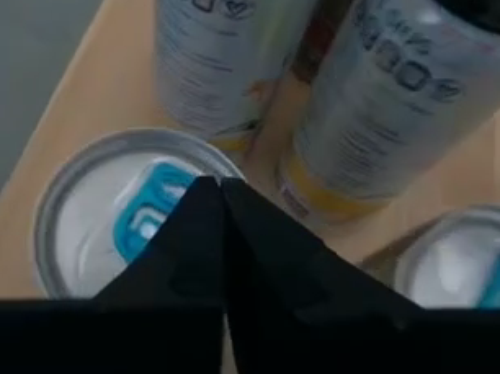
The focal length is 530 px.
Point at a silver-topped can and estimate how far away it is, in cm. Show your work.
Position in the image: (116, 190)
Endpoints: (36, 264), (194, 137)
Size in the image = √((194 − 36)² + (264 − 137)²) = 203 px
Real size ≈ 4.5 cm
Depth = focal length × real size / size in the image = 530 × 4.5 / 203 = 11.7 cm
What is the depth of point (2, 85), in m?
1.418
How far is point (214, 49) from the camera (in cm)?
17.0
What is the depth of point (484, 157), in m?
0.454
